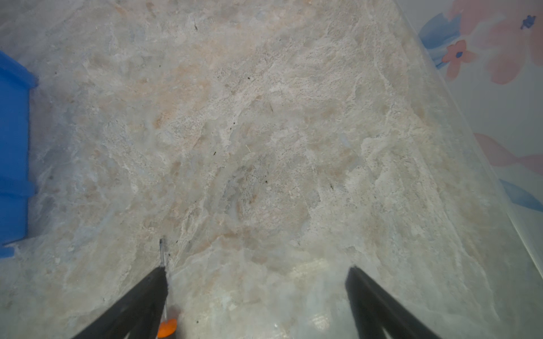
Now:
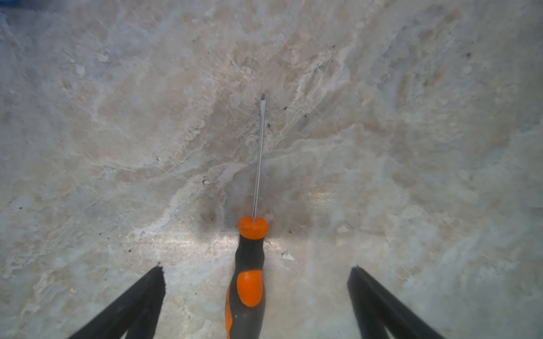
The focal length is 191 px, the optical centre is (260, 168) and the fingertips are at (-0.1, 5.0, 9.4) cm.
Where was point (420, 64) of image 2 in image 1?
[243, 194]
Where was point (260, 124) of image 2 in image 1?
[162, 256]
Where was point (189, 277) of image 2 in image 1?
out of view
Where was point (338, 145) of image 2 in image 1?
[213, 252]
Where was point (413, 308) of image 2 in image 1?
out of view
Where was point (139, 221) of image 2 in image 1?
out of view
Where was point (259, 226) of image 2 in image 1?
[170, 327]
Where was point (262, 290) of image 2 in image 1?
out of view
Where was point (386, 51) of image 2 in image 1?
[223, 194]
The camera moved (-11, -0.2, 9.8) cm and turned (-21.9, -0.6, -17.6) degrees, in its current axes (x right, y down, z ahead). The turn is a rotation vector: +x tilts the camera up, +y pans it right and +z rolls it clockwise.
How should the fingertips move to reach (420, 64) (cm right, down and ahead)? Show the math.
Same point in image 1: (243, 194)
Lens distortion: small
Without the rotation = (243, 194) rotated by (21.9, 0.6, 17.6) degrees = (249, 115)
Parallax in x = 249 − 420 = -171 px
Pixels from centre = 249 − 260 = -11 px
Depth = (focal length × move right − pixels from centre × move ahead) / parallax = (191 × (-11) − (-11) × 9.8) / (-171) = (-2101 − (-107.8)) / (-171) = -1993.2 / (-171) = 11.7 cm
Right of the camera ≈ 9.9 cm
Down from the camera ≈ -6.0 cm
From the fingertips = (right, down, depth) − fingertips = (9.9, -6.0, 11.7) − (-0.1, 5.0, 9.4) = (10.0, -11.0, 2.3) cm
Between the fingers? no
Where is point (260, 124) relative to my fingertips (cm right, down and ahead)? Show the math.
Same point in image 1: (162, 256)
Lens distortion: small
Without the rotation = (162, 256) rotated by (21.9, 0.6, 17.6) degrees = (161, 148)
Parallax in x = 161 − 260 = -99 px
Pixels from centre = 161 − 260 = -99 px
Depth = (focal length × move right − pixels from centre × move ahead) / parallax = (191 × (-11) − (-99) × 9.8) / (-99) = (-2101 − (-970.2)) / (-99) = -1130.8 / (-99) = 11.4 cm
Right of the camera = (x − centre x) × depth / focal length = (260 − 260) × 11.4 / 191 = 0.0 cm
Down from the camera = (y − centre y) × depth / focal length = (124 − 168) × 11.4 / 191 = -2.6 cm
From the fingertips = (right, down, depth) − fingertips = (0.0, -2.6, 11.4) − (-0.1, 5.0, 9.4) = (0.1, -7.6, 2.0) cm
Between the fingers? no
